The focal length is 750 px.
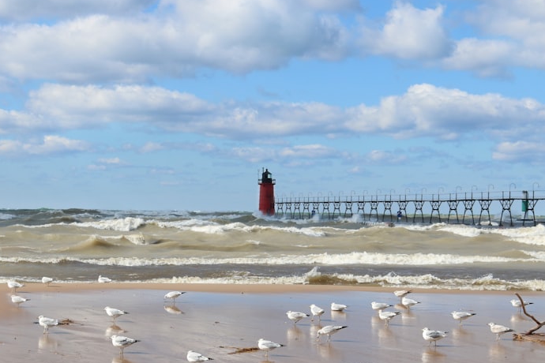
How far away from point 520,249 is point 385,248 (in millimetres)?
6543

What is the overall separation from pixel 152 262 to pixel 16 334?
48.7 ft

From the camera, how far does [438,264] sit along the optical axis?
24567 millimetres

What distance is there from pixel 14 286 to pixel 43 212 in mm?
60709

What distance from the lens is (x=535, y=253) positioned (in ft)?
97.2

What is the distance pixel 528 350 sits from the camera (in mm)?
9682

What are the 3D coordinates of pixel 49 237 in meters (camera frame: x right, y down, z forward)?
(-10.86, 2.76, 36.92)

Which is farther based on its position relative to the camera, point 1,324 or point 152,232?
point 152,232

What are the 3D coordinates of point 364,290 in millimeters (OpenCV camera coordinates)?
(2101, 2480, 17001)

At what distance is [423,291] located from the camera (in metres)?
16.7

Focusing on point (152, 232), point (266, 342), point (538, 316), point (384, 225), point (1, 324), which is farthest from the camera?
point (384, 225)

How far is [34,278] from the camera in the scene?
786 inches

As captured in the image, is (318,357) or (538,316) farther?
(538,316)

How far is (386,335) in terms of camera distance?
10.8 metres

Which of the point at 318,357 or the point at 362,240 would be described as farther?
the point at 362,240

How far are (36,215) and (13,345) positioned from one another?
60940mm

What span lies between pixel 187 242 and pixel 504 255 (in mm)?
14082

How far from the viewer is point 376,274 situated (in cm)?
2136

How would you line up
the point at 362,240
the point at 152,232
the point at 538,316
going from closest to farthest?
1. the point at 538,316
2. the point at 362,240
3. the point at 152,232

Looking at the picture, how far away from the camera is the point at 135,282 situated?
59.9ft

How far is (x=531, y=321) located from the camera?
40.3 ft

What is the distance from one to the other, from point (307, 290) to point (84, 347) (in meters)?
7.87

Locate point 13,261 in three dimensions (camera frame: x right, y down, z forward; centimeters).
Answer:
(-806, 251, 2366)
